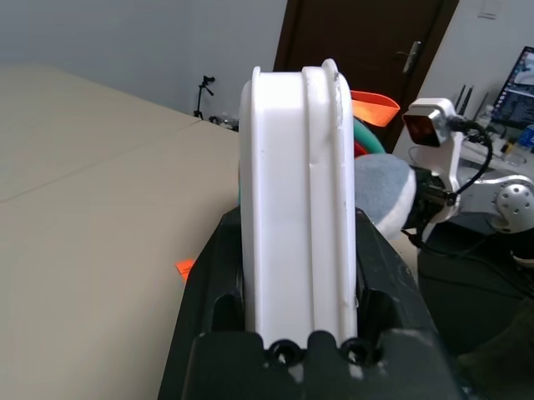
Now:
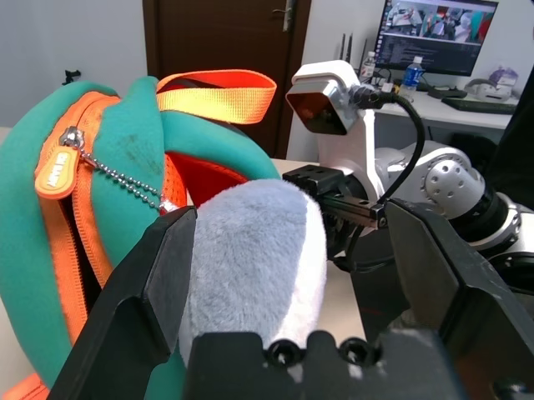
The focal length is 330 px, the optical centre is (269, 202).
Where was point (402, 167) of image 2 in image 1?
[474, 183]
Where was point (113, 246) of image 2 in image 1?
hidden
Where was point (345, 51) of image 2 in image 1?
[461, 101]
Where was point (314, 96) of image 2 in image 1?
[422, 118]
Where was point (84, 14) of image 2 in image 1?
[232, 33]
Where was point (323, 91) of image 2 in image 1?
[429, 115]
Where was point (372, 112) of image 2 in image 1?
[461, 134]
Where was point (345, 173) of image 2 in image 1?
[433, 174]
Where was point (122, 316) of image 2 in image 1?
on the gripper
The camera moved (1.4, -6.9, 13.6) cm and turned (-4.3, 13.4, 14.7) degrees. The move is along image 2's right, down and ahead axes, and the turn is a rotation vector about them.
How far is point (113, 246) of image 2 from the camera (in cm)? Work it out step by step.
In image 1: hidden, so can't triangulate
Depth ≈ 14.2 cm
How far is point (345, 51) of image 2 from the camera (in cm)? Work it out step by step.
In image 1: (461, 101)
Lens distortion: small
Without the rotation = (461, 101) rotated by (4.3, -13.4, -14.7) degrees = (342, 50)
Parallax in x = 342 - 345 = -3 px, too small to triangulate
Depth ≈ 204.1 cm
